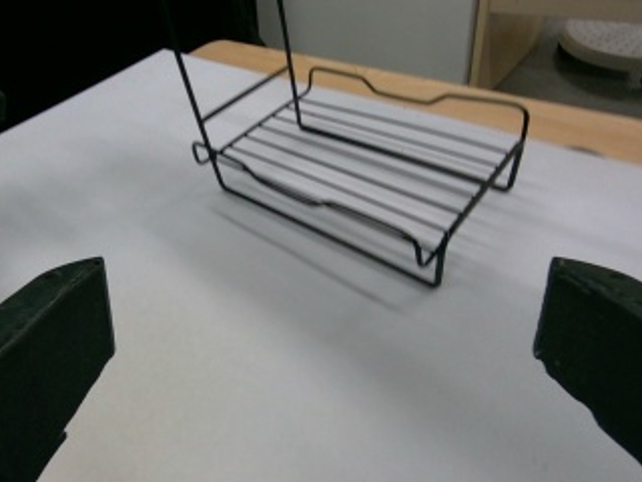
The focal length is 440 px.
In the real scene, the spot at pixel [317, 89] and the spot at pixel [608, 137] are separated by 27cm, point to point.
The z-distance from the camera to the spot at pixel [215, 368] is 25cm.
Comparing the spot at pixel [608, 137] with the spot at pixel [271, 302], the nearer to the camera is the spot at pixel [271, 302].
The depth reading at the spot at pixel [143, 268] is 31cm.
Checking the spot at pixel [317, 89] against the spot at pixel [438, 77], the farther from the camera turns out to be the spot at pixel [438, 77].
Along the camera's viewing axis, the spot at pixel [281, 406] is 23cm out.
